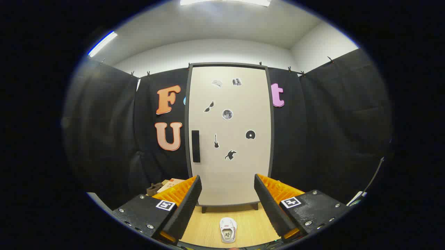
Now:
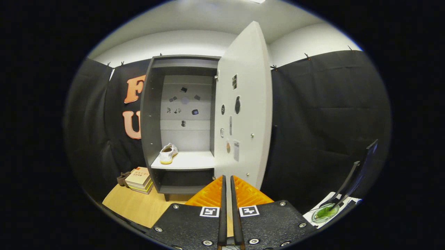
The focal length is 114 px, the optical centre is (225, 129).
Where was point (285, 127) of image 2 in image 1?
[322, 134]
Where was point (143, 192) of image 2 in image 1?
hidden
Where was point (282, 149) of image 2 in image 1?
[320, 158]
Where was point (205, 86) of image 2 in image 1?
hidden
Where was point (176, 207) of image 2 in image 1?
on the gripper
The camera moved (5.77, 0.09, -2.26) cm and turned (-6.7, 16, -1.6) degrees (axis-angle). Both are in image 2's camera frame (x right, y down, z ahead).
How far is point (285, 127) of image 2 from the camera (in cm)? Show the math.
Match in image 1: (322, 134)
Lens distortion: too large to triangulate
Estimated depth ≈ 100.2 cm
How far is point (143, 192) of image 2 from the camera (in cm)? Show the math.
Match in image 1: hidden, so can't triangulate
Estimated depth ≈ 49.1 cm
